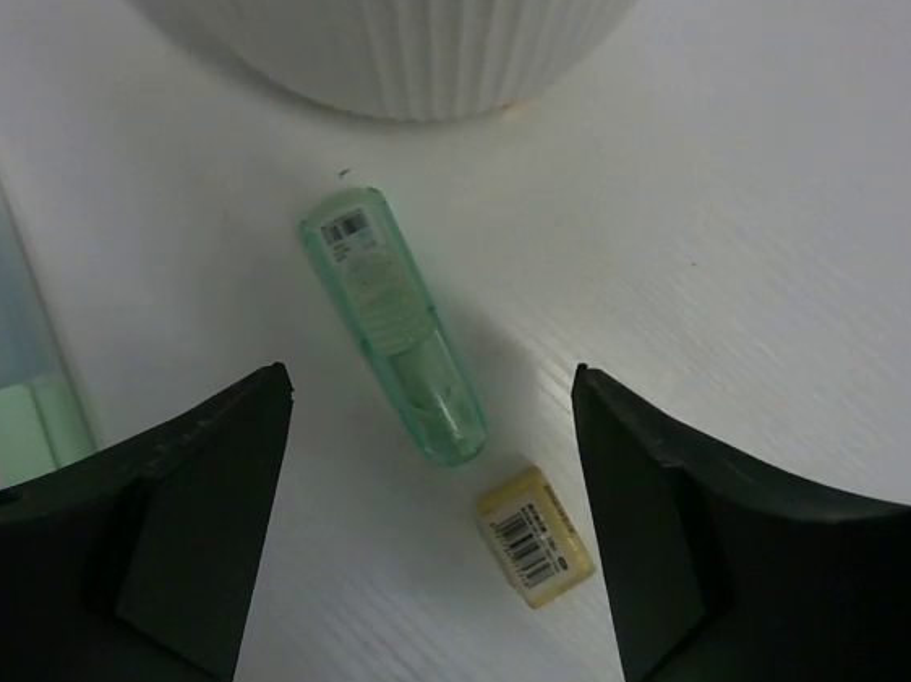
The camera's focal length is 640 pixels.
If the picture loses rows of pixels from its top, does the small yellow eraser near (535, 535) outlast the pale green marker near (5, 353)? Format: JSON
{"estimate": "yes"}
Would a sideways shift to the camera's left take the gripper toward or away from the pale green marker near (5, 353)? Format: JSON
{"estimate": "toward"}
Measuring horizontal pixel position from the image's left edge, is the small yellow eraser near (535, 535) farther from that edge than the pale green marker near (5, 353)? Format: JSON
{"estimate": "yes"}
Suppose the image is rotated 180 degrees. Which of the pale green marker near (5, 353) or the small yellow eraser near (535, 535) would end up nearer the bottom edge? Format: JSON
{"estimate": "the pale green marker"}
